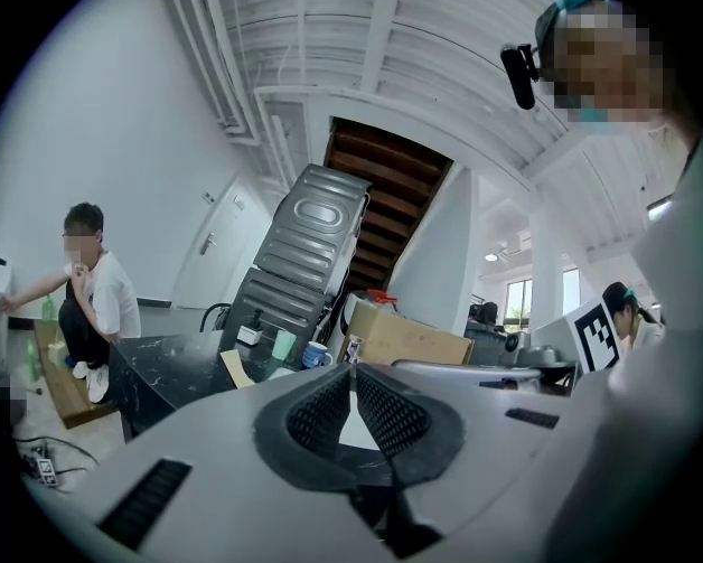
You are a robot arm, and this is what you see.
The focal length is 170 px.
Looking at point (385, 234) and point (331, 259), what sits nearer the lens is point (331, 259).
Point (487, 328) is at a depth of 1.004 meters.
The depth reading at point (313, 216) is 0.987 meters.
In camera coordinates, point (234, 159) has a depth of 1.686 meters.
